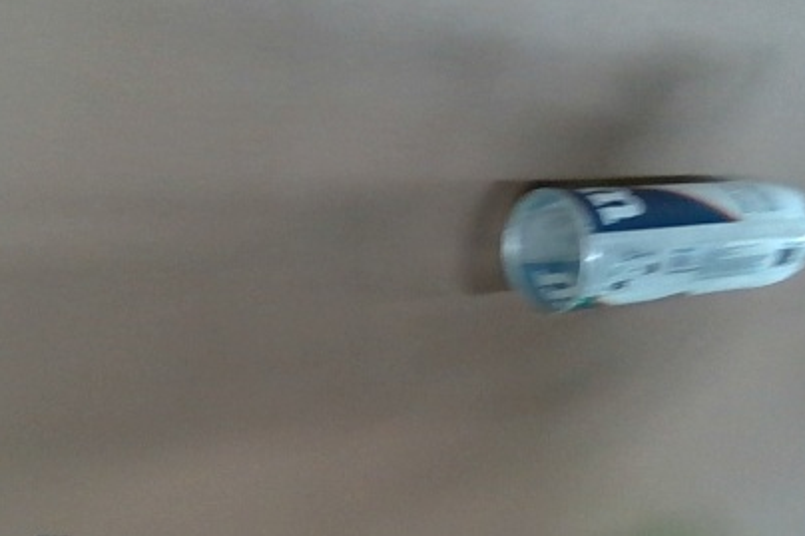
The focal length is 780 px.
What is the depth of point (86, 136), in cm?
36.0
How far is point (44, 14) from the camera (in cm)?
33.3
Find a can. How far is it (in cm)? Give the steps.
Location: (576, 246)
Opposite edges: (658, 187), (662, 298)
Size in pixels = √((662 − 658)² + (298 − 187)²) = 111 px
Physical size ≈ 6.9 cm
Distance = focal length × physical size / size in pixels = 780 × 6.9 / 111 = 48.5 cm
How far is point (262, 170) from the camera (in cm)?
40.4
